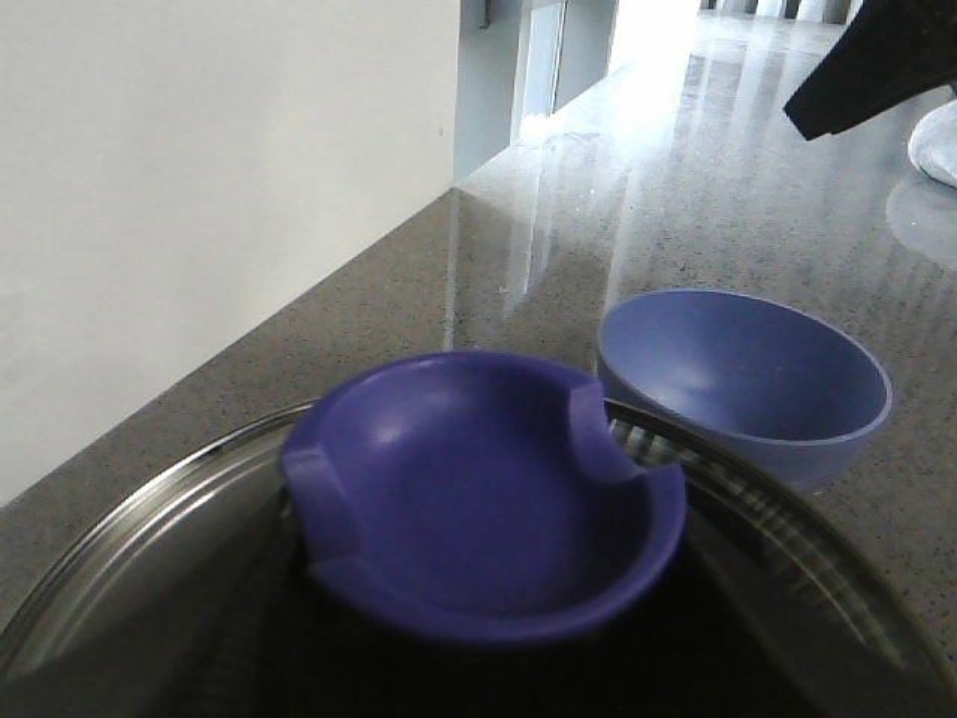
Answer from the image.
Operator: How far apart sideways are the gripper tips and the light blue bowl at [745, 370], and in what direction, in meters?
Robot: right 0.169
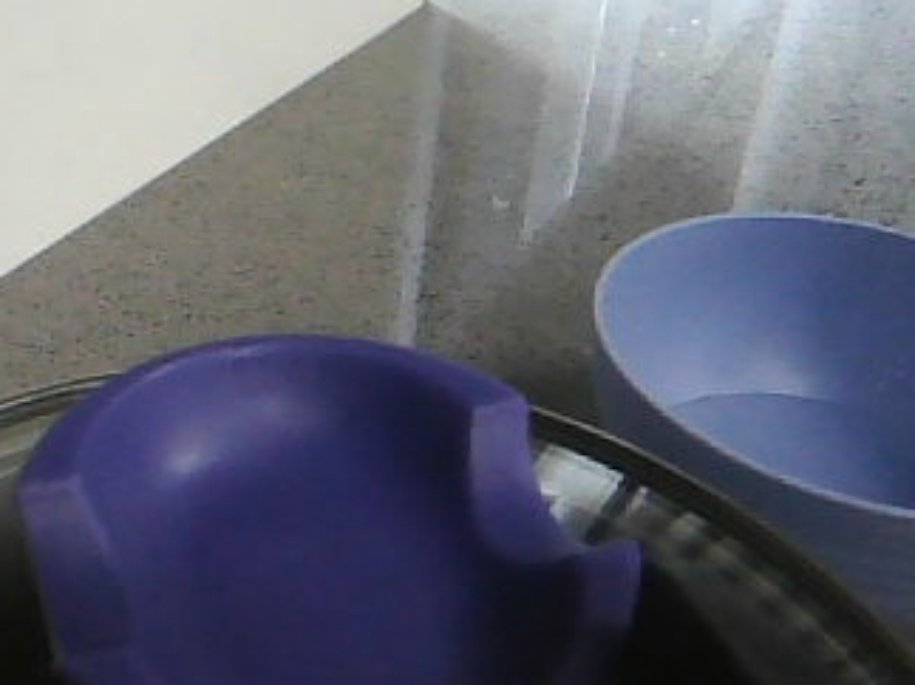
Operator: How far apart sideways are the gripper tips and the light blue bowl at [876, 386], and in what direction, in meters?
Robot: right 0.196
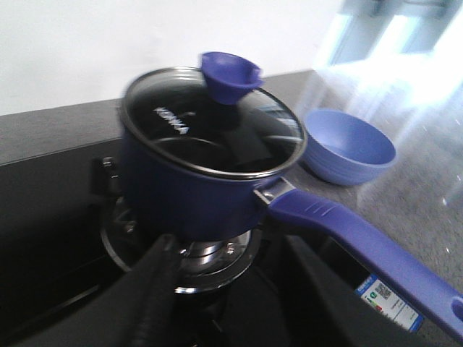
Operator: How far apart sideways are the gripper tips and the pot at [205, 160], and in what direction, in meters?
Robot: left 0.017
